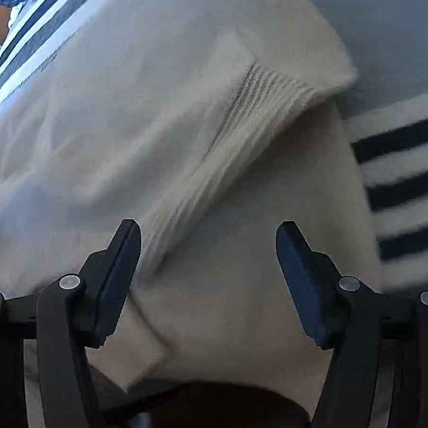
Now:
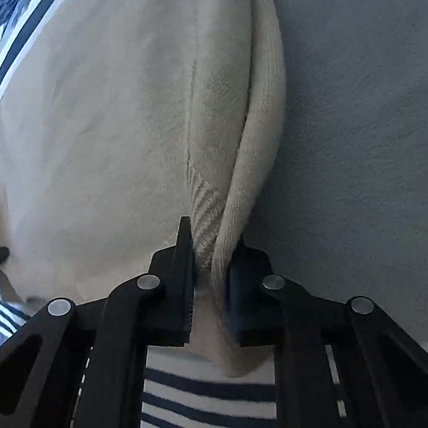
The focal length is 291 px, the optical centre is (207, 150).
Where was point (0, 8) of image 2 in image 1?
out of view
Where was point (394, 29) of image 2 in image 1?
out of view
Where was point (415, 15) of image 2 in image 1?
out of view
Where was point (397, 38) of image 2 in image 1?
out of view
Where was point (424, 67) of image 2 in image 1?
out of view
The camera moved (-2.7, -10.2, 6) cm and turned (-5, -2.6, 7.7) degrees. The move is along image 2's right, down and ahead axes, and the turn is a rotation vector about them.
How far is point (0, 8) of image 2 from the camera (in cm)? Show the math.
In image 1: out of view, so can't triangulate
Depth by eye ~ 72.9 cm
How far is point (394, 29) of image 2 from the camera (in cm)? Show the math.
In image 1: out of view, so can't triangulate
Depth by eye ~ 10.1 cm
